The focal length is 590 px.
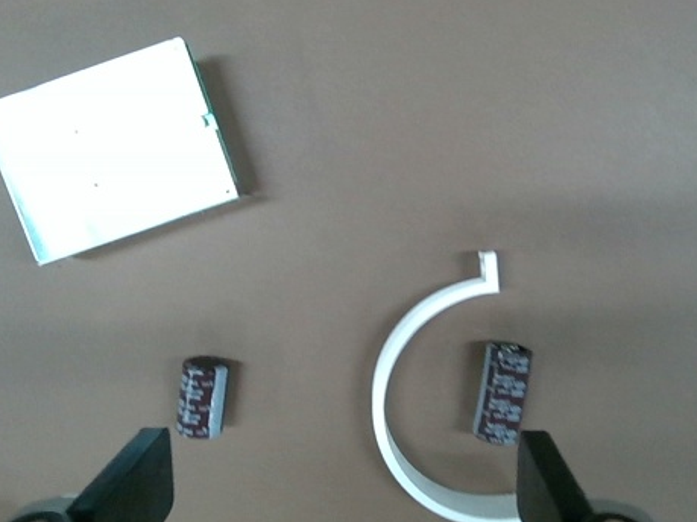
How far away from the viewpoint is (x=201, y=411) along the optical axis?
38.2cm

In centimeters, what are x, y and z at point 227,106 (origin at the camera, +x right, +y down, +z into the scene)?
(-7.8, -10.0, 38.3)

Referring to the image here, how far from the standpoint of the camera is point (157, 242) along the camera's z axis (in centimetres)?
39.7

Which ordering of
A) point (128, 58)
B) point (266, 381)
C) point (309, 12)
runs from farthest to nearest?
point (266, 381), point (309, 12), point (128, 58)

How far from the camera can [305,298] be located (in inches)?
15.64

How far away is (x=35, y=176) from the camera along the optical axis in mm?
357

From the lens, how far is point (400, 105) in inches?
14.86

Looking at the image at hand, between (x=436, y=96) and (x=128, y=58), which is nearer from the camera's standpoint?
(x=128, y=58)

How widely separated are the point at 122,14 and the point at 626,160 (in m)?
0.340

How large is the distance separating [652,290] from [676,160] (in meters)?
0.088

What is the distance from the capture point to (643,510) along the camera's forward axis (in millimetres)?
407

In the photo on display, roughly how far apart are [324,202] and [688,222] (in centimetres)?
24.3

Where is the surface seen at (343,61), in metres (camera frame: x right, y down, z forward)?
(-0.003, -0.129, 0.375)

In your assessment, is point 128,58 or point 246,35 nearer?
point 128,58

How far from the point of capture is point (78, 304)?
0.405 m

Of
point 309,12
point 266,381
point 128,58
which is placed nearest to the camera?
point 128,58

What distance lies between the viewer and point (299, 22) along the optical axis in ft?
1.225

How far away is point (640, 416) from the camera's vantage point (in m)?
0.398

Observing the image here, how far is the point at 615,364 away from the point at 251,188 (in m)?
0.273

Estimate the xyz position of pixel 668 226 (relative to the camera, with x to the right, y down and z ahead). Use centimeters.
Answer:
(21.4, -2.3, 38.0)

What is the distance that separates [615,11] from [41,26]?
36.9 centimetres

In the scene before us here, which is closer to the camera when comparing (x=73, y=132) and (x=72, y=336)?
(x=73, y=132)

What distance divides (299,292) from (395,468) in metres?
0.131
